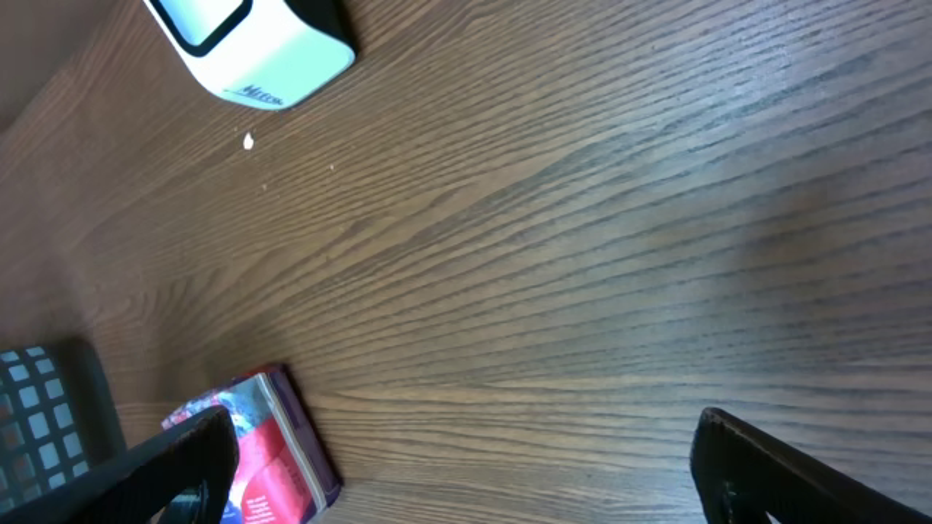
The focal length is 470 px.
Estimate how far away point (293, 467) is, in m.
0.355
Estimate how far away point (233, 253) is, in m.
0.403
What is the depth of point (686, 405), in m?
0.233
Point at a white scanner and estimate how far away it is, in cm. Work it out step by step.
Location: (264, 50)
Opposite edges: (181, 55), (354, 55)
Span in pixels = 354 − 181 = 173 px
Real span ≈ 10.1 cm
Distance from the camera = focal length × real span / span in pixels = 470 × 10.1 / 173 = 27.4 cm
